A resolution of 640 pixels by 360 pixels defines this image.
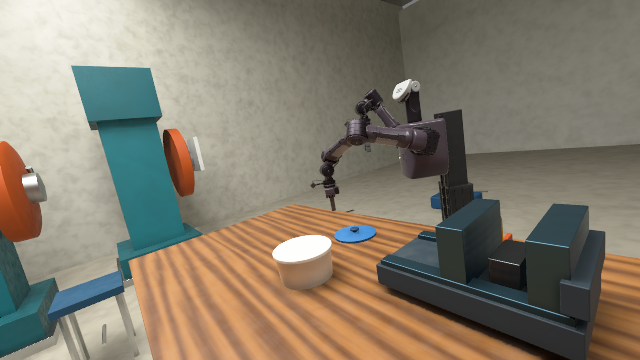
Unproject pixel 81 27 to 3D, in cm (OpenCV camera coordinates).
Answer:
(-357.6, -228.7, 393.5)

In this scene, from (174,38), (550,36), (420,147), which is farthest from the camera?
(550,36)

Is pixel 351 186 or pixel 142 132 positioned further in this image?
pixel 351 186

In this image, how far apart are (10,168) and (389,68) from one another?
8.909 m

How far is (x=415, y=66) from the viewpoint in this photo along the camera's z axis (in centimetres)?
891.0

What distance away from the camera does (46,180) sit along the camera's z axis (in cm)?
373.0

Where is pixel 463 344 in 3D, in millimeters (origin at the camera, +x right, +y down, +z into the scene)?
(250, 287, 457)

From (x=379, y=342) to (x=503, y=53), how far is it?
29.210 ft

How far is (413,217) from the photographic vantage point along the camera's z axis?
3.563 m

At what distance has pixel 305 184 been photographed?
6600 mm

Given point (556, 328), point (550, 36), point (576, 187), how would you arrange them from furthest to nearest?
point (550, 36), point (576, 187), point (556, 328)

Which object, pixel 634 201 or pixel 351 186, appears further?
pixel 351 186

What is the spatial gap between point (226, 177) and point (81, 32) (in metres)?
3.075

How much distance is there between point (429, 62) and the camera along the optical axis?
8531 millimetres

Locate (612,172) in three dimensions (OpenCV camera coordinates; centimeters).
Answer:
(448.8, -11.5, 402.7)

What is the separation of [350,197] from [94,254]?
14.278ft

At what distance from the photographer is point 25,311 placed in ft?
6.906

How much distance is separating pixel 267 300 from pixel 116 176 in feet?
10.710

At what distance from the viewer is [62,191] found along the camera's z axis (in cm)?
383.4

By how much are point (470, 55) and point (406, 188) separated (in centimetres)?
520.2

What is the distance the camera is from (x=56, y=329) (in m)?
2.204

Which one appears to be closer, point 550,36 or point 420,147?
point 420,147

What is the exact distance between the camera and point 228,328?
1.982 feet
